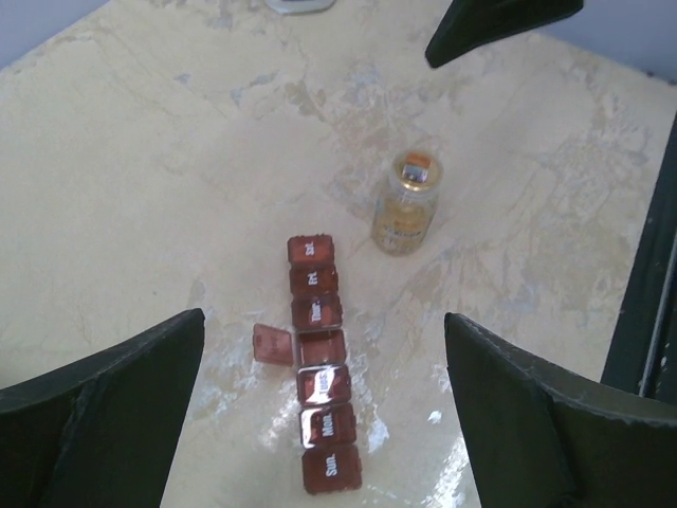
Question: Please verify whether the lens is less than 9 inches from point (145, 468). Reply YES or NO.
Answer: YES

Question: Quick one: depth of point (60, 294) (inches)?
Answer: The scene depth at point (60, 294) is 13.7 inches.

Question: Between point (642, 70) and point (330, 199), how far is it (inches)?
Answer: The direct distance between point (330, 199) and point (642, 70) works out to 19.5 inches.

Question: From the camera, how far is point (642, 70) (inches)?
Answer: The camera is separated from point (642, 70) by 22.2 inches.

Question: I want to know how far point (497, 95) is from the camera. I need it in inches.
Answer: Point (497, 95) has a depth from the camera of 19.5 inches.

Question: Under 20 inches from the camera, point (223, 217)? Reply YES or NO.
Answer: YES

